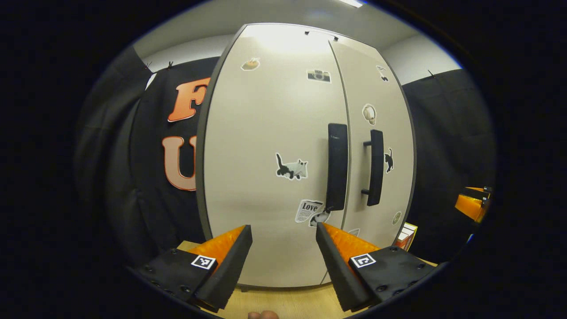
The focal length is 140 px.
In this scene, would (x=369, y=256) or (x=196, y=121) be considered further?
(x=196, y=121)

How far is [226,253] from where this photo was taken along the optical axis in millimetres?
80

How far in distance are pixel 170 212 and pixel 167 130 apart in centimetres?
56.4

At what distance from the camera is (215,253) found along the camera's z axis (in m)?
0.077

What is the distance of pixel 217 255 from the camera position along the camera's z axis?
0.243ft

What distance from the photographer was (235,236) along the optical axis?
0.367 feet

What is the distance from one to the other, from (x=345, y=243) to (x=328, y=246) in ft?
0.048

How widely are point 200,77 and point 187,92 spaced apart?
14.9cm

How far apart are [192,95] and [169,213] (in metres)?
0.822

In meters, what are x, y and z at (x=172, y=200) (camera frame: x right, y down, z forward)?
(-0.658, 0.254, 0.612)

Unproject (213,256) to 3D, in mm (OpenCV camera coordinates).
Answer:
(-52, 79, 72)

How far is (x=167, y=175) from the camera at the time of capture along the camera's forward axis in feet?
1.970

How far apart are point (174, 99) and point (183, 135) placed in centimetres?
30.5

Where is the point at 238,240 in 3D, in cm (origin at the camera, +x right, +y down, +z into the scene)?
(-4.1, 8.1, 10.5)

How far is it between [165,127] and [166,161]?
0.731 ft

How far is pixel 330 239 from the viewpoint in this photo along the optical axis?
10.3 cm

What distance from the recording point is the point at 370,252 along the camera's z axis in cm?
6.6

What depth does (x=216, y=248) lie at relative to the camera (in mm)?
84

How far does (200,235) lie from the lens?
2.138 ft
